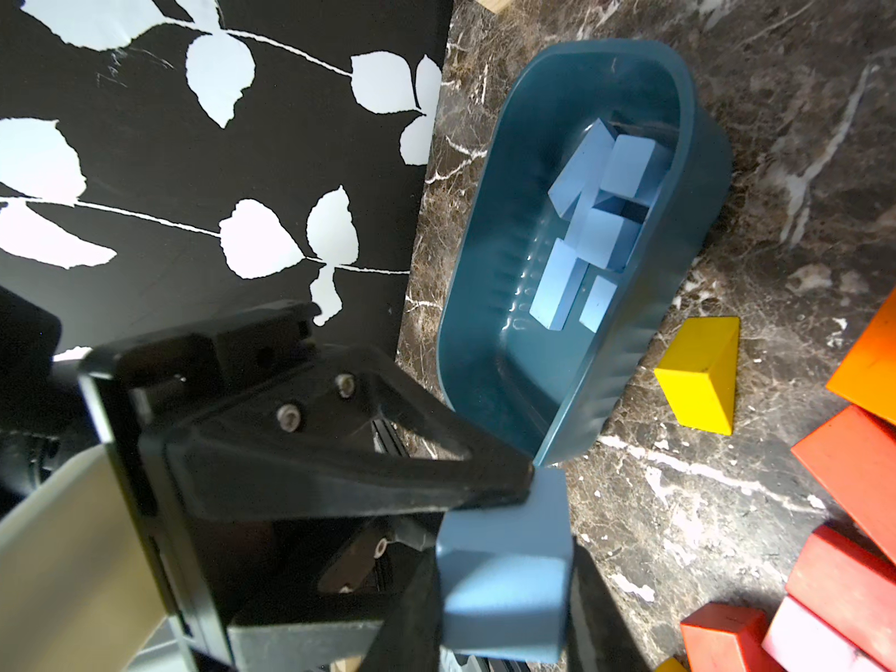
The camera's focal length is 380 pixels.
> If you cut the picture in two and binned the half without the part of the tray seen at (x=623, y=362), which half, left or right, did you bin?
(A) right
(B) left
B
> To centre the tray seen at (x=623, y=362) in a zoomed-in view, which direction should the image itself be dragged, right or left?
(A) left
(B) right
A
